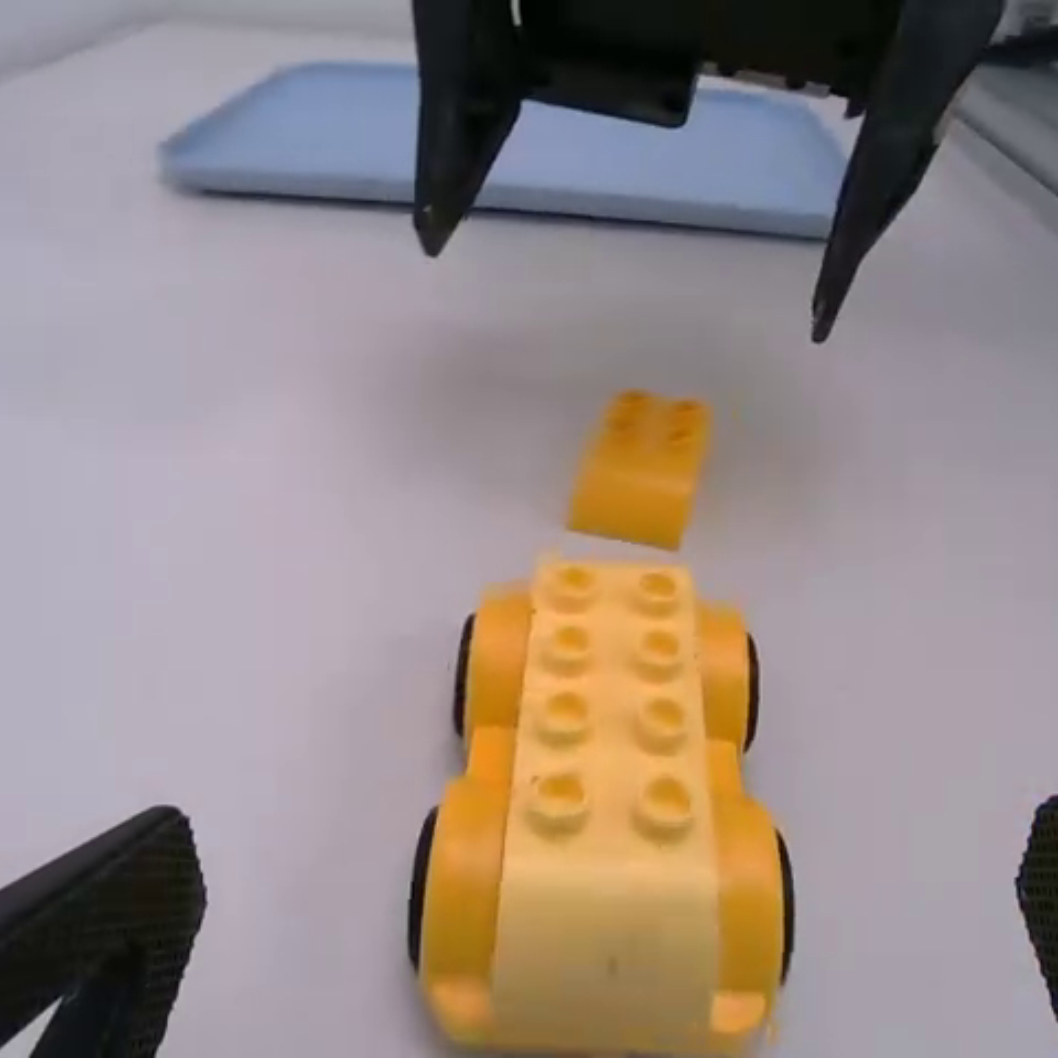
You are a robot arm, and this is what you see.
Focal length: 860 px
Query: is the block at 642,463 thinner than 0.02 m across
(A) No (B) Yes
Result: A
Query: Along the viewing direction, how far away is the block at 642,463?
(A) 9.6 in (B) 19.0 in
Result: A
